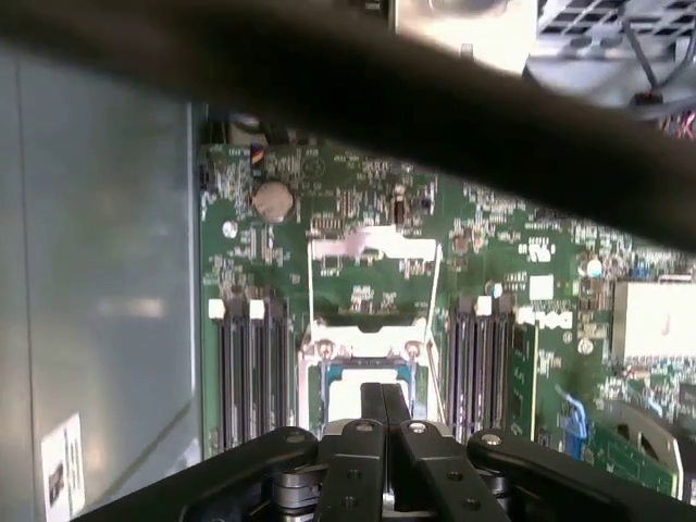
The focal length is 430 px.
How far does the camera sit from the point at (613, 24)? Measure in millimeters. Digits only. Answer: 218
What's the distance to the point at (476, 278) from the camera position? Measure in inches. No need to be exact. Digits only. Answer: 9
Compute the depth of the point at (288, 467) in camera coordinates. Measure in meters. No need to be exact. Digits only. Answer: 0.10
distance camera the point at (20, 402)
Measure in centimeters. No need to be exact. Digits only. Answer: 10
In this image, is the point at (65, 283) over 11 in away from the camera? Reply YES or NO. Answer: NO
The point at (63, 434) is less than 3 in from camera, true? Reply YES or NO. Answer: NO
